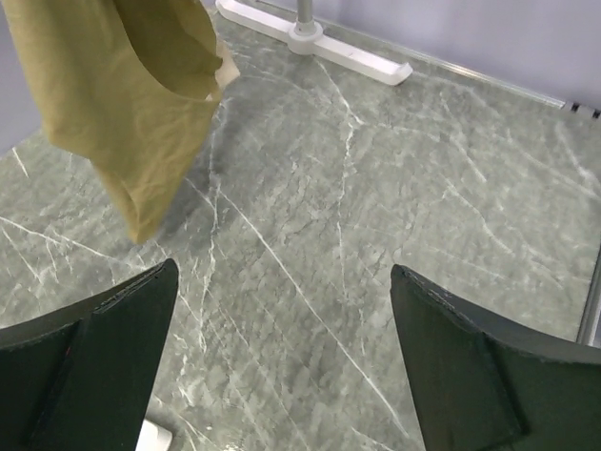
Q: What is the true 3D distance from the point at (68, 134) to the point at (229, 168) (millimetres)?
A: A straight line from the point at (68, 134) to the point at (229, 168) would be 237 millimetres long.
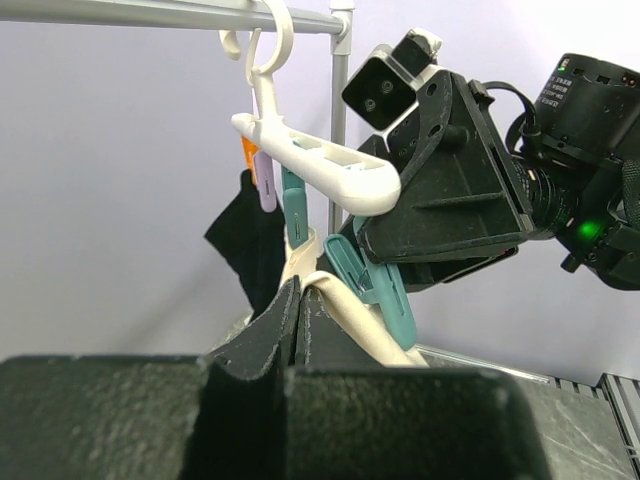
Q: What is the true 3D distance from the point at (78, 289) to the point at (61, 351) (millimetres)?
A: A straight line from the point at (78, 289) to the point at (61, 351) would be 75 millimetres long.
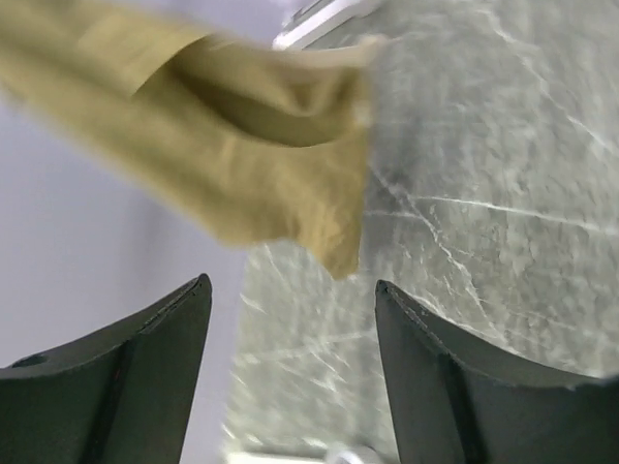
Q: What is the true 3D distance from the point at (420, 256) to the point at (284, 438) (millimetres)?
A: A straight line from the point at (420, 256) to the point at (284, 438) would be 263 millimetres long.
